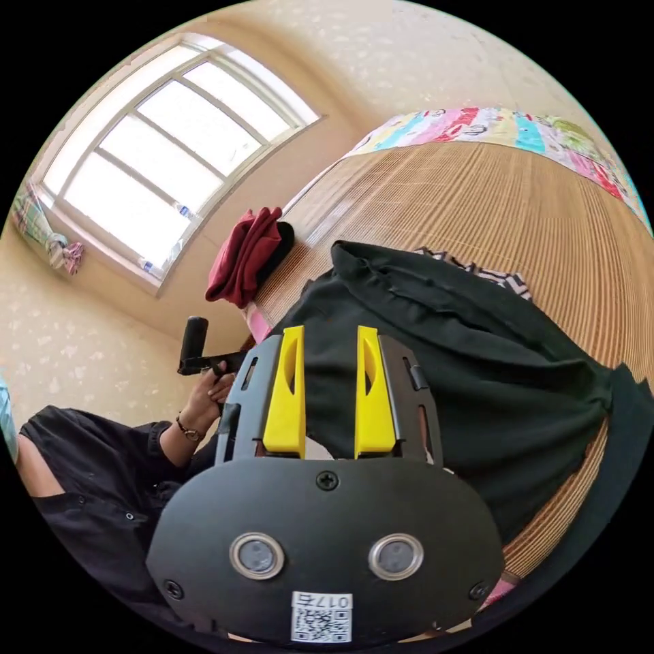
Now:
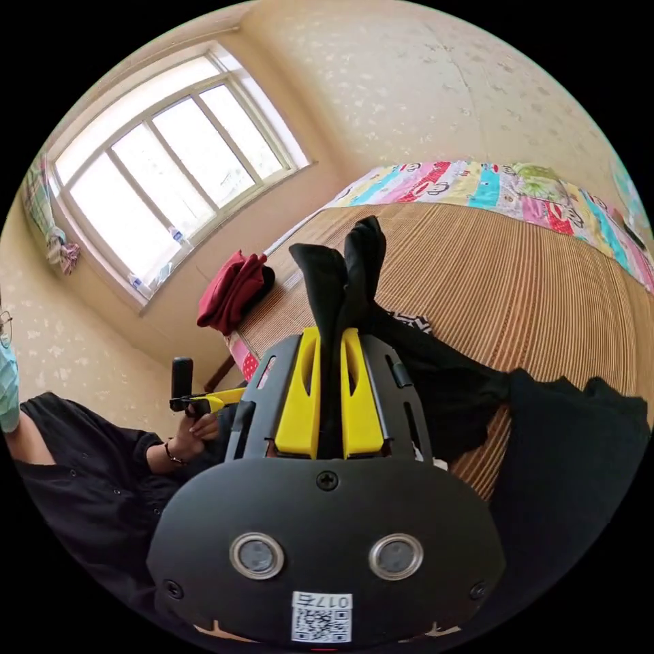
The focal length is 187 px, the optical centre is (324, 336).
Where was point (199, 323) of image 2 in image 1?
[208, 297]
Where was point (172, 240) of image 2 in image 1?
[180, 216]
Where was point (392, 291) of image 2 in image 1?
[459, 237]
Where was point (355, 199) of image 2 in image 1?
[379, 145]
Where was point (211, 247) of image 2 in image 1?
[221, 217]
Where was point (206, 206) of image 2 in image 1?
[212, 176]
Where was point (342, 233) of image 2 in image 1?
[371, 177]
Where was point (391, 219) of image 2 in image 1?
[430, 157]
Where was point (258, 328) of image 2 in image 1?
[278, 295]
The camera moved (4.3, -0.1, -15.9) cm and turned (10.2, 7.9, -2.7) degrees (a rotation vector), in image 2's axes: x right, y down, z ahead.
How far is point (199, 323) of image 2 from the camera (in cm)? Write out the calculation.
Same point in image 1: (208, 297)
Lens distortion: too large to triangulate
Estimated depth ~ 70.2 cm
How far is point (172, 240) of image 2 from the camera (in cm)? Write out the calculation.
Same point in image 1: (180, 216)
Lens distortion: too large to triangulate
Estimated depth ~ 137.5 cm
